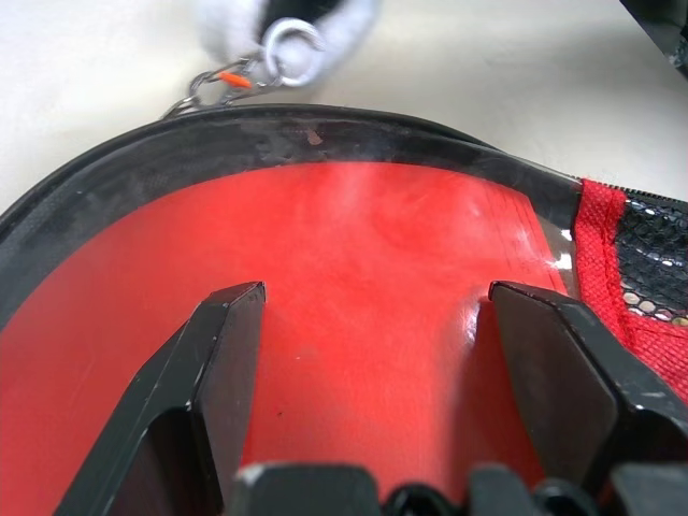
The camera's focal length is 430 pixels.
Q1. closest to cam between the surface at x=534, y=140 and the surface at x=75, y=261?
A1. surface at x=75, y=261

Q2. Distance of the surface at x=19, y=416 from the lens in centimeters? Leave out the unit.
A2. 9.2

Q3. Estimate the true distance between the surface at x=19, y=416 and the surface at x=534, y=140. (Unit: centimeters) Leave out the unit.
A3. 18.7

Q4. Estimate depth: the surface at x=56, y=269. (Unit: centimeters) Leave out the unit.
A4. 11.5

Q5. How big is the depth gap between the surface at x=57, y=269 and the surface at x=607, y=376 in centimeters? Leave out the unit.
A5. 5.3

